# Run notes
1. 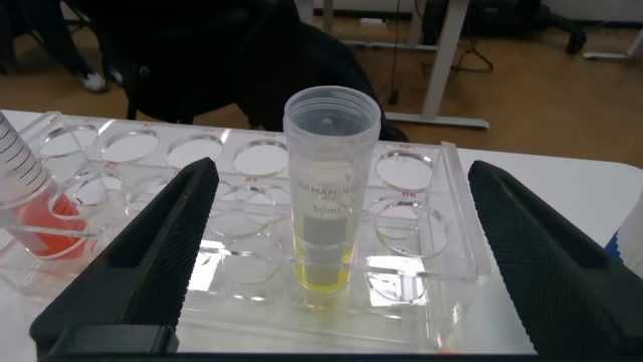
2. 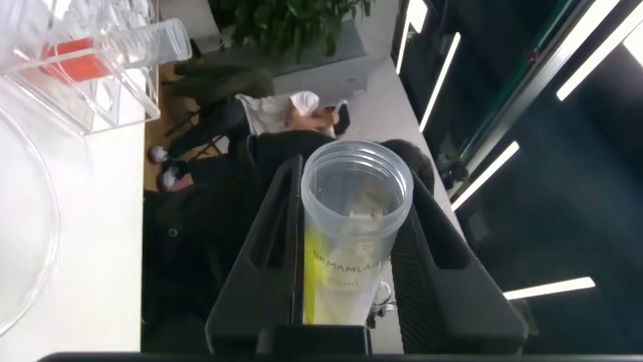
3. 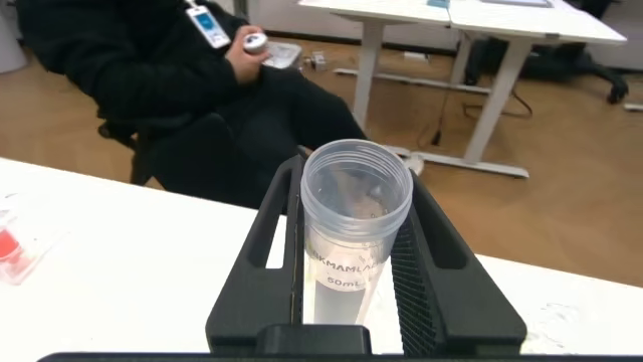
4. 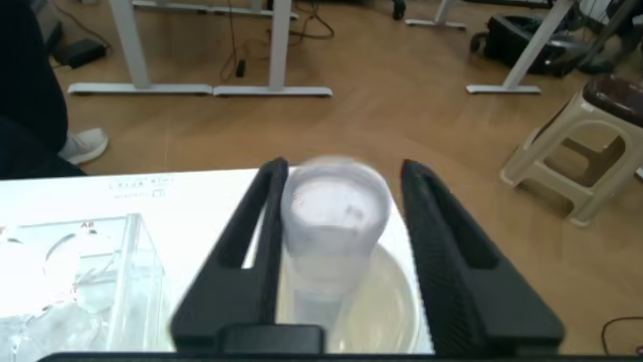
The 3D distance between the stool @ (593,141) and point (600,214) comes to 1.2 ft.
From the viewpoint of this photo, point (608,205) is 4.8 ft away.
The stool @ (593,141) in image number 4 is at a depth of 5.0 ft.
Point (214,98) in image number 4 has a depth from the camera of 5.0 ft.
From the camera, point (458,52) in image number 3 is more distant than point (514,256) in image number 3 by 3.1 ft.
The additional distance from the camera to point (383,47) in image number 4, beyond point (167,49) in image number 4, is 1.4 ft.
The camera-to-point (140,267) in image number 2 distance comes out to 1.1 ft.
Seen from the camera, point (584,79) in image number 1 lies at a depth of 6.4 ft.
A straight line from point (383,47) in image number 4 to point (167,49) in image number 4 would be 4.4 ft long.
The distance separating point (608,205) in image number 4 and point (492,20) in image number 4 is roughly 4.7 ft.
